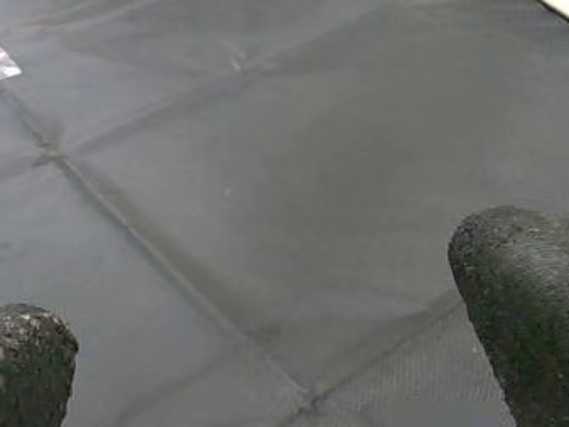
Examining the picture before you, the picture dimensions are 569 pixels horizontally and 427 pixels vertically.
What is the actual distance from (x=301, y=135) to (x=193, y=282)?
0.106 meters

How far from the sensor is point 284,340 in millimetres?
255

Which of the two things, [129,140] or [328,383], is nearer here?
[328,383]

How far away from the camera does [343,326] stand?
259mm

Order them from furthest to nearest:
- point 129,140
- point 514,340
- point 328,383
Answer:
point 129,140
point 328,383
point 514,340

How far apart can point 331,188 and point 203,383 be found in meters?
0.116

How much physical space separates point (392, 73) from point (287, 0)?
115mm

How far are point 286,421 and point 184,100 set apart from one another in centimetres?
20.9

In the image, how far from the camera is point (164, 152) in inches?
13.63

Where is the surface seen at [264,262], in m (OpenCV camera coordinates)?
(-0.008, 0.020, 0.285)

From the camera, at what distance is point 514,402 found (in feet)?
0.293

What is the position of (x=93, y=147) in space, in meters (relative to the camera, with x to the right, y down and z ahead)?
(-0.098, -0.034, 0.355)

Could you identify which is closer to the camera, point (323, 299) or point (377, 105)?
point (323, 299)

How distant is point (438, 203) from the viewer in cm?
30.5

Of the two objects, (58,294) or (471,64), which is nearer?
(58,294)

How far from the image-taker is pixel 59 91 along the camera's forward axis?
403mm

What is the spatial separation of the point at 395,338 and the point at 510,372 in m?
0.167

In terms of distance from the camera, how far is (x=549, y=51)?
15.56 inches

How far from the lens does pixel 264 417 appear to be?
0.229 metres

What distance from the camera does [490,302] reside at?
93 mm

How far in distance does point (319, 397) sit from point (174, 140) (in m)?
0.169

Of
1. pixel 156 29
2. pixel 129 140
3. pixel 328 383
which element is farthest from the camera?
pixel 156 29

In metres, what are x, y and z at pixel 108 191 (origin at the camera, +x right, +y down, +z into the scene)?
(-0.083, -0.010, 0.326)
